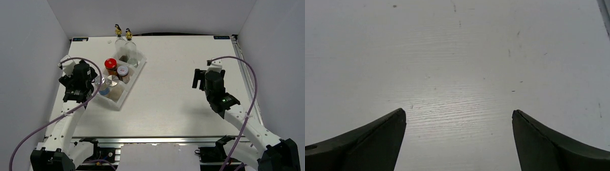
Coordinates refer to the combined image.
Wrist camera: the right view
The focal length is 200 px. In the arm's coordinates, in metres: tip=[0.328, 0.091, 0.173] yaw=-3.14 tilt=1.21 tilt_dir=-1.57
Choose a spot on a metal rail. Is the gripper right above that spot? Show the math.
Metal rail: at (608, 13)
Spot straight below the gripper: (463, 136)
Error right in the image ≈ 0.290 m
Error up in the image ≈ 0.247 m
Image right, in the arm's axes = (cos(yaw), sin(yaw)) = (cos(-3.14), sin(-3.14)) = (-1.000, -0.002)
Image up, in the arm's axes = (-sin(yaw), cos(yaw)) = (0.002, -1.000)
Move = error right × image right + error up × image up = 0.290 × (-1.000, -0.002) + 0.247 × (0.002, -1.000) = (-0.290, -0.248) m
New position = tip + move = (0.328, 0.091) + (-0.290, -0.248) = (0.038, -0.157) m
Length of the move = √((-0.290)² + (-0.248)²) = 0.382 m
Lined up (within 0.02 m)? 0.382 ≥ 0.02, so no
